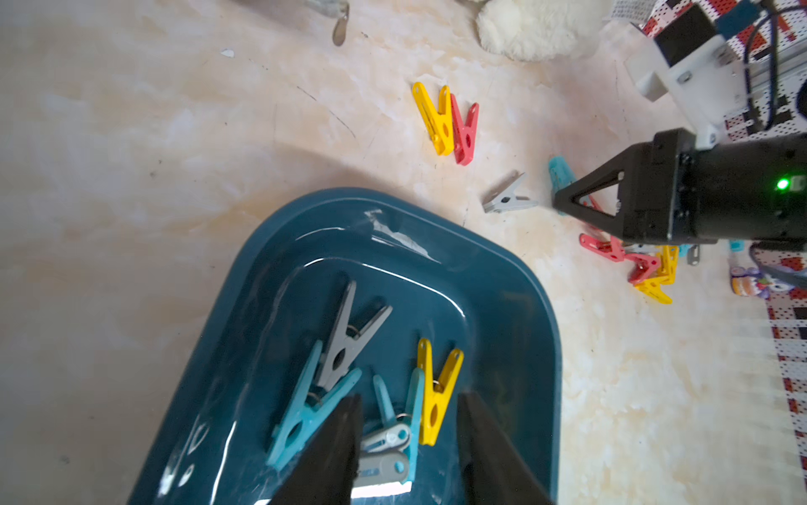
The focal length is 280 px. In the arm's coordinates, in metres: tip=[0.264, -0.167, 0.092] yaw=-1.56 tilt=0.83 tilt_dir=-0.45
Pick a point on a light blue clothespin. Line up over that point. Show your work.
Light blue clothespin: pixel (304, 418)
Where the gripper would land: (350, 377)
Error right in the image ≈ -0.024 m
Error up in the image ≈ -0.016 m
Image right, in the arm's axes = (cos(yaw), sin(yaw)) = (cos(-1.56), sin(-1.56)) = (0.011, -1.000)
Image up, in the arm's axes = (-sin(yaw), cos(yaw)) = (1.000, 0.011)
Move = error right · image right + error up · image up = -0.024 · (0.011, -1.000) + (-0.016) · (1.000, 0.011) = (-0.016, 0.024) m
New position = tip + move = (0.264, -0.167) + (-0.016, 0.024) = (0.248, -0.143) m
Length of the move = √((-0.016)² + 0.024²) = 0.029 m
Lined up to begin with (within 0.02 m)? 0.029 ≥ 0.02, so no
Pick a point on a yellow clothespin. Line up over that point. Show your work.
Yellow clothespin: pixel (438, 392)
Where the gripper would land: (350, 377)
Error right in the image ≈ 0.056 m
Error up in the image ≈ -0.011 m
Image right, in the arm's axes = (cos(yaw), sin(yaw)) = (cos(-1.56), sin(-1.56)) = (0.011, -1.000)
Image up, in the arm's axes = (-sin(yaw), cos(yaw)) = (1.000, 0.011)
Move = error right · image right + error up · image up = 0.056 · (0.011, -1.000) + (-0.011) · (1.000, 0.011) = (-0.010, -0.056) m
New position = tip + move = (0.264, -0.167) + (-0.010, -0.056) = (0.254, -0.223) m
Length of the move = √((-0.010)² + (-0.056)²) = 0.057 m
Lined up to begin with (within 0.02 m)? 0.057 ≥ 0.02, so no
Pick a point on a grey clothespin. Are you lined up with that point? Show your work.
Grey clothespin: pixel (505, 202)
Where the gripper would land: (350, 377)
Error right in the image ≈ 0.126 m
Error up in the image ≈ 0.121 m
Image right, in the arm's axes = (cos(yaw), sin(yaw)) = (cos(-1.56), sin(-1.56)) = (0.011, -1.000)
Image up, in the arm's axes = (-sin(yaw), cos(yaw)) = (1.000, 0.011)
Move = error right · image right + error up · image up = 0.126 · (0.011, -1.000) + 0.121 · (1.000, 0.011) = (0.122, -0.125) m
New position = tip + move = (0.264, -0.167) + (0.122, -0.125) = (0.386, -0.292) m
Length of the move = √(0.122² + (-0.125)²) = 0.175 m
Lined up (within 0.02 m)? 0.175 ≥ 0.02, so no
